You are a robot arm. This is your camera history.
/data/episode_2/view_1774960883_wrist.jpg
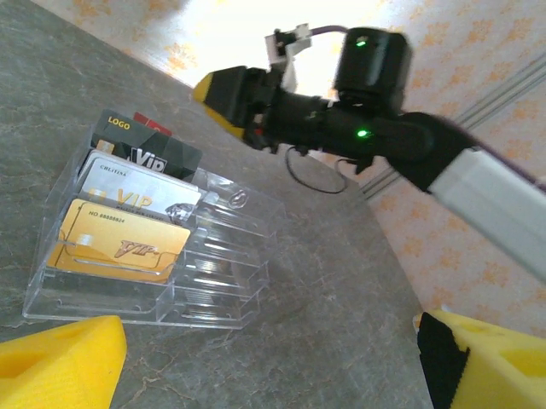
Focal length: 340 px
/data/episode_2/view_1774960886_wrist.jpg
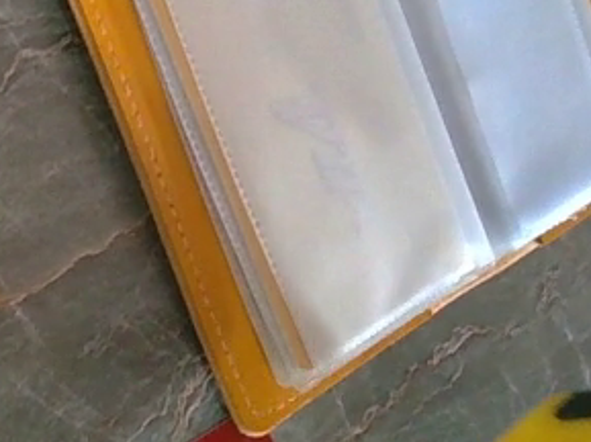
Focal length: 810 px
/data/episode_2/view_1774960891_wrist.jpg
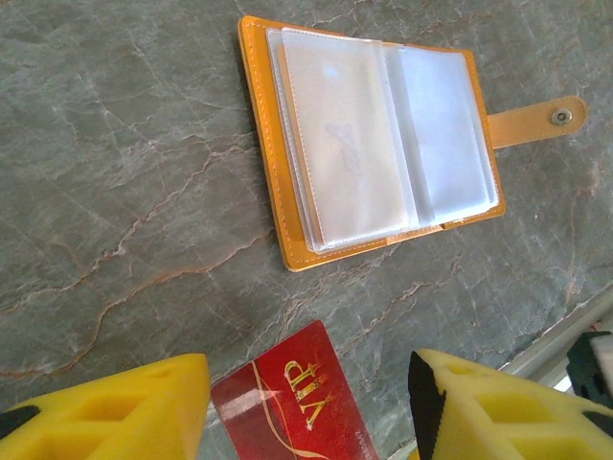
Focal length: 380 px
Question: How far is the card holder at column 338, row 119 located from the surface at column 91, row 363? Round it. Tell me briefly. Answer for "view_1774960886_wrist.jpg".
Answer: I'd say 7 centimetres.

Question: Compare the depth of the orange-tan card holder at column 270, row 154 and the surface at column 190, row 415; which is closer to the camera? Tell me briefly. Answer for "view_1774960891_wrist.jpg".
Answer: It looks like the surface at column 190, row 415 is nearer.

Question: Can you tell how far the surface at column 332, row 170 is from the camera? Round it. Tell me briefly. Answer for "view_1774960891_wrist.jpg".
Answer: The surface at column 332, row 170 sits about 16 centimetres away.

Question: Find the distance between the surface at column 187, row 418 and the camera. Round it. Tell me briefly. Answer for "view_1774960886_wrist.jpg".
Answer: Roughly 15 centimetres.

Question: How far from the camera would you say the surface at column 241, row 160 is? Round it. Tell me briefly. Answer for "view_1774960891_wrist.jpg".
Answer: About 15 centimetres from the camera.

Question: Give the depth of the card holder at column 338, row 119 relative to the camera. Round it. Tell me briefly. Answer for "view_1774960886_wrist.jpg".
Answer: Its depth is about 17 centimetres.

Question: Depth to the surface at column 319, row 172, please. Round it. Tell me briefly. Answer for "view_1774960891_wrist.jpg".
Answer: The camera is 16 centimetres from the surface at column 319, row 172.

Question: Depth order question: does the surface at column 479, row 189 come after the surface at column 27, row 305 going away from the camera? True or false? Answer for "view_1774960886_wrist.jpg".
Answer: true

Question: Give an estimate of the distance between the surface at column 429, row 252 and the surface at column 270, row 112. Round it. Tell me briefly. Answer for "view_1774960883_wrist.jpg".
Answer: Best guess: 65 centimetres.

